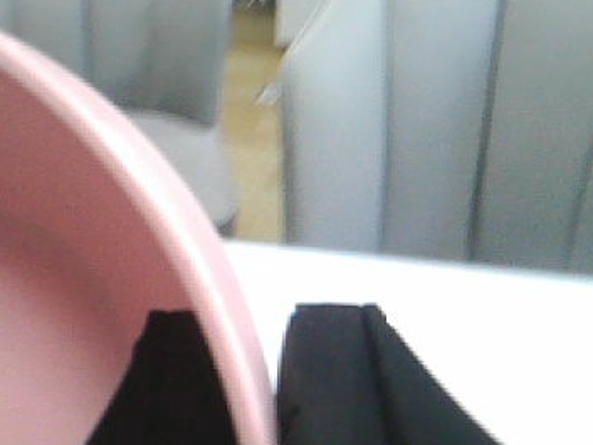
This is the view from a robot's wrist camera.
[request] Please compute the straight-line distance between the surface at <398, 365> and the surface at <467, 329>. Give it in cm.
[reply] 44.6 cm.
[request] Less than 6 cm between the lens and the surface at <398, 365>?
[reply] No.
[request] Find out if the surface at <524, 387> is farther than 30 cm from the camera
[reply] Yes.
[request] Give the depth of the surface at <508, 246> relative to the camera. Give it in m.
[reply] 1.041 m.
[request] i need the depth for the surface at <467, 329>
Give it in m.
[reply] 0.527 m.
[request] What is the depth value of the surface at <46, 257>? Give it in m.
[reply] 0.141 m.
